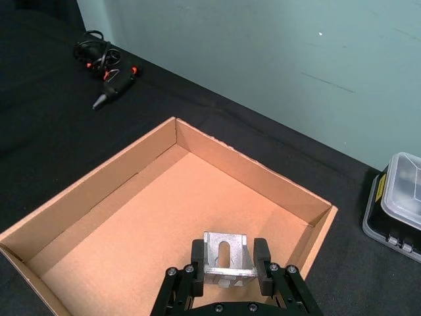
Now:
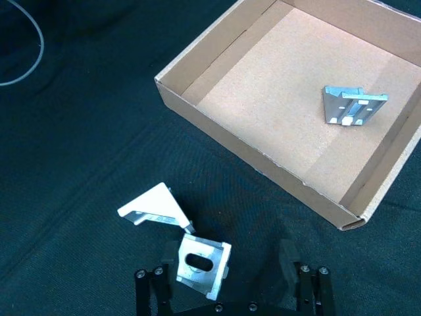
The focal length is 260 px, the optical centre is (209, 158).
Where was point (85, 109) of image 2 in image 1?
out of view
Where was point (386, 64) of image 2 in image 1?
[270, 216]
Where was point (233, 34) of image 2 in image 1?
[119, 179]
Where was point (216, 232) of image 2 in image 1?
out of view
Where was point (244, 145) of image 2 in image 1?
out of view
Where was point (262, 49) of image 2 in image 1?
[149, 194]
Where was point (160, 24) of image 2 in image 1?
[52, 161]
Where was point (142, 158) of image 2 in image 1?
out of view
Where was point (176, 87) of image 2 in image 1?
[33, 243]
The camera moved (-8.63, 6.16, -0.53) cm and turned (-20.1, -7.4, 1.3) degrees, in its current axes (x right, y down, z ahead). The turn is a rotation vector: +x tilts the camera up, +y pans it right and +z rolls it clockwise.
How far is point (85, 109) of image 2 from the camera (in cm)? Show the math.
Match in image 1: out of view, so can't triangulate
Depth by eye ≈ 26.8 cm
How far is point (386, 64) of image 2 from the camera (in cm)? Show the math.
Match in image 1: (270, 216)
Lens distortion: small
Corrected for the turn = (270, 216) rotated by (20.1, 7.4, -1.3) degrees = (306, 122)
Disparity in x = 306 - 386 = -80 px
Pixels from centre = 306 - 209 = 97 px
Depth = (focal length × move right - pixels from centre × move ahead) / disparity = (260 × (-8.63) - 97 × (-0.53)) / (-80) = (-2243.8 - (-51.41)) / (-80) = -2192.39 / (-80) = 27.4 cm
